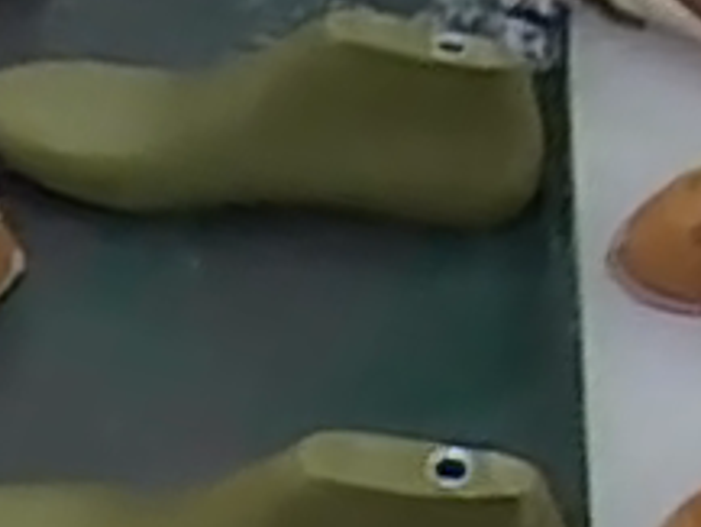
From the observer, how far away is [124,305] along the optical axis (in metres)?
0.86

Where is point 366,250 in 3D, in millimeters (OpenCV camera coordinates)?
(7, -6, 919)

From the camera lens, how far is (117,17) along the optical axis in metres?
1.08

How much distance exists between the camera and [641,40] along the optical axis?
94.5cm

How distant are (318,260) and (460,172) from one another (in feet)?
0.24

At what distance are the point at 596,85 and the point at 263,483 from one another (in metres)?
0.33

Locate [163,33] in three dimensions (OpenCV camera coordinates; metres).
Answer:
(-0.095, -0.117, 1.088)

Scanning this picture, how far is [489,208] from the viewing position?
0.94 m

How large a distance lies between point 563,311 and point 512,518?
6.33 inches

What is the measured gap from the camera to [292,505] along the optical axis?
2.326 ft

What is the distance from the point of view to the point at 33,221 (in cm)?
91.9

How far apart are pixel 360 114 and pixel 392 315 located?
85 mm

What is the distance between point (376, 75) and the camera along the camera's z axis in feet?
2.86

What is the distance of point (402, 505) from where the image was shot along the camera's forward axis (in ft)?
2.33

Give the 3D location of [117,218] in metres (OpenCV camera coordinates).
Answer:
(-0.100, -0.019, 0.921)

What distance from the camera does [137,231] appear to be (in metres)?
0.91
